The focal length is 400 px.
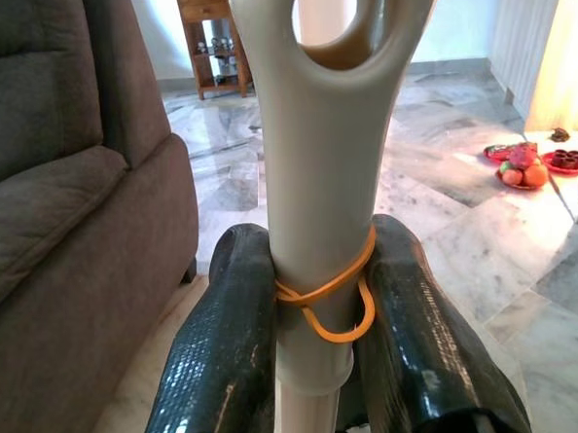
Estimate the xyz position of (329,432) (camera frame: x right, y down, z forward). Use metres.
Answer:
(0.013, 0.071, 0.130)

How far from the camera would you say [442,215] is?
4.570 feet

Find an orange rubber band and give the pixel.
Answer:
(318, 294)

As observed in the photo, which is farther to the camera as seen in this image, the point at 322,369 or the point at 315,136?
the point at 322,369

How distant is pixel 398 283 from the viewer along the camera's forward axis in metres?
0.068

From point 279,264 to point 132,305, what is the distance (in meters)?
0.869

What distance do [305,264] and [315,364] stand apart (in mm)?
35

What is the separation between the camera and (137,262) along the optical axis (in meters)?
0.862

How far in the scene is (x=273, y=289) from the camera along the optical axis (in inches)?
2.91

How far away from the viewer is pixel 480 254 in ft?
3.983

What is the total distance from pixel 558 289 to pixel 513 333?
0.221m

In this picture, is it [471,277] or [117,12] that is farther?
[471,277]

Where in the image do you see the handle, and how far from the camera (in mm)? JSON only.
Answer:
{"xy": [319, 162], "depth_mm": 64}

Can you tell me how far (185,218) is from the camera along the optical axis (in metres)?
1.065

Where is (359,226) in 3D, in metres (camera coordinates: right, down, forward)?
(0.013, 0.002, 0.072)

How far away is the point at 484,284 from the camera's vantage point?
43.84 inches

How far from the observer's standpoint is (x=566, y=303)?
1.033m

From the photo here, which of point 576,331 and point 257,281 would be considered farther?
point 576,331
